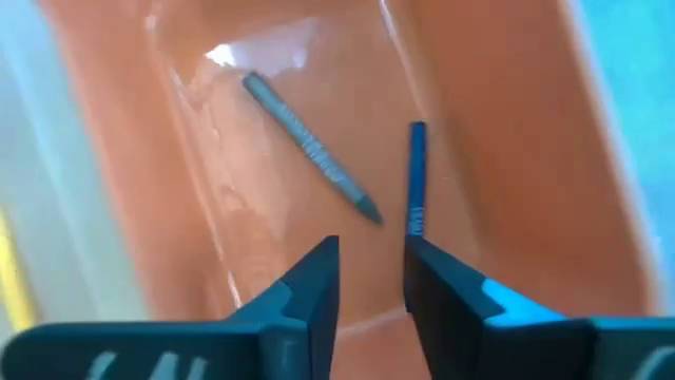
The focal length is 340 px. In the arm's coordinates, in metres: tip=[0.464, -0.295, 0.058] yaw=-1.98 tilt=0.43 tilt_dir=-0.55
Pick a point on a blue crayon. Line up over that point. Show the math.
Blue crayon: at (413, 179)
Where the gripper would land: (358, 238)
Error right in the picture: about 0.025 m
Error up in the picture: about 0.027 m
Picture right, in the arm's axes = (cos(yaw), sin(yaw)) = (cos(-1.98), sin(-1.98)) = (-0.398, -0.917)
Picture up, in the arm's axes = (-sin(yaw), cos(yaw)) = (0.917, -0.398)
Move = error right * picture right + error up * picture up = 0.025 * (-0.398, -0.917) + 0.027 * (0.917, -0.398) = (0.015, -0.034) m
New position = tip + move = (0.464, -0.295) + (0.015, -0.034) = (0.479, -0.329) m
Length of the move = sqrt(0.015^2 + (-0.034)^2) = 0.037 m
Lined up before the move (within 0.02 m)? 0.037 >= 0.02, so no
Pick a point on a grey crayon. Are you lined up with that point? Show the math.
Grey crayon: at (311, 149)
Where the gripper would land: (358, 238)
Error right in the picture: about -0.022 m
Error up in the picture: about 0.041 m
Picture right, in the arm's axes = (cos(yaw), sin(yaw)) = (cos(-1.98), sin(-1.98)) = (-0.398, -0.917)
Picture up, in the arm's axes = (-sin(yaw), cos(yaw)) = (0.917, -0.398)
Move = error right * picture right + error up * picture up = -0.022 * (-0.398, -0.917) + 0.041 * (0.917, -0.398) = (0.046, 0.004) m
New position = tip + move = (0.464, -0.295) + (0.046, 0.004) = (0.510, -0.291) m
Length of the move = sqrt(0.046^2 + 0.004^2) = 0.046 m
Lined up (within 0.02 m)? 0.046 >= 0.02, so no
